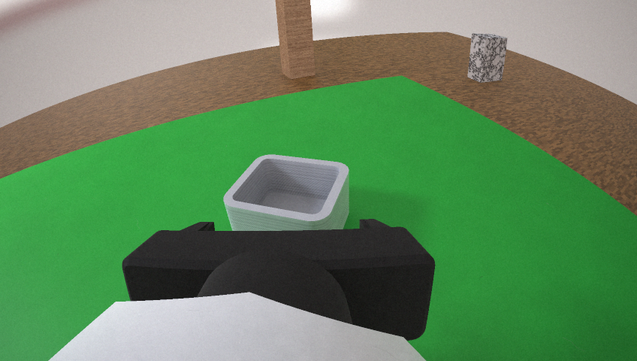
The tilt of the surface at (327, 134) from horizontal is 0 degrees.
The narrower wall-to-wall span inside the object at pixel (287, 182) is 7 centimeters.
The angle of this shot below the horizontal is 35 degrees.
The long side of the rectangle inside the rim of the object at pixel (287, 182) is 8 centimeters.
